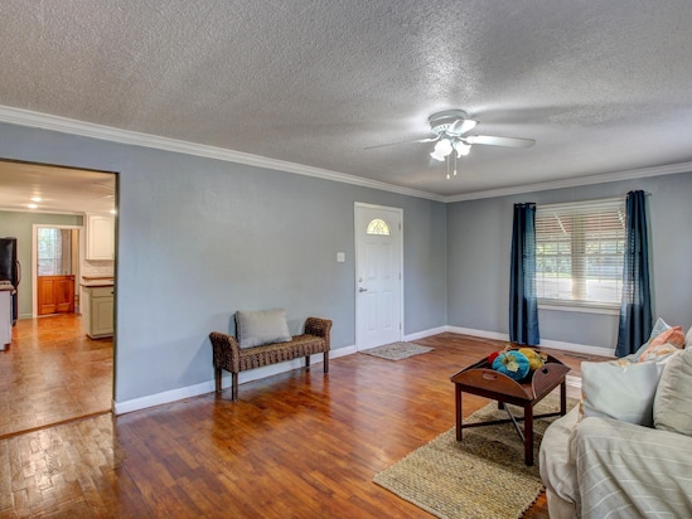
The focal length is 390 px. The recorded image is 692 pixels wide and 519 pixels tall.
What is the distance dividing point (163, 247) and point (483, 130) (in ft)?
9.81

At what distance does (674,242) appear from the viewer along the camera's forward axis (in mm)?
4350

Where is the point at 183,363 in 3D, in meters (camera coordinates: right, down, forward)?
(-1.53, 0.98, 3.72)

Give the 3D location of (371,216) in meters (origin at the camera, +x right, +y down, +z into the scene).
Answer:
(0.36, -0.61, 5.44)

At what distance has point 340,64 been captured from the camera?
2142 mm

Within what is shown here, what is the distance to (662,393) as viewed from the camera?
5.21 feet

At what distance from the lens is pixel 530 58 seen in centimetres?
203

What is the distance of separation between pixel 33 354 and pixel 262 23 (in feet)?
18.9

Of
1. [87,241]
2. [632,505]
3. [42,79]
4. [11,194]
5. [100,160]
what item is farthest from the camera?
[87,241]

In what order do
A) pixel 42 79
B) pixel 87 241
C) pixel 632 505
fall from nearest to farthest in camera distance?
pixel 632 505, pixel 42 79, pixel 87 241

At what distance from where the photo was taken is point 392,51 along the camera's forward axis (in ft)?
6.50

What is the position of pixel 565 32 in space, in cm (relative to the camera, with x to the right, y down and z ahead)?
(104, -108, 179)

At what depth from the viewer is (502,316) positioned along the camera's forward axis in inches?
232

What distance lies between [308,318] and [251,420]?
1.57 m

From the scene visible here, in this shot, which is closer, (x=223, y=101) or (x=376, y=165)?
(x=223, y=101)

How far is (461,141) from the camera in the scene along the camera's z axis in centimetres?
293

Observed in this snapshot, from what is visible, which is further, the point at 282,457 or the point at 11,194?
the point at 11,194

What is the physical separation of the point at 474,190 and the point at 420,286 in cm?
174

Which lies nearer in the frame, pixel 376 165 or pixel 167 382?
pixel 167 382

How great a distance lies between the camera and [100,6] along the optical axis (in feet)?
5.53

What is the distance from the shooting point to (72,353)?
543 cm

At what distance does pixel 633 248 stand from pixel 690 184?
2.96 feet

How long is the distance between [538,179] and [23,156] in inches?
215
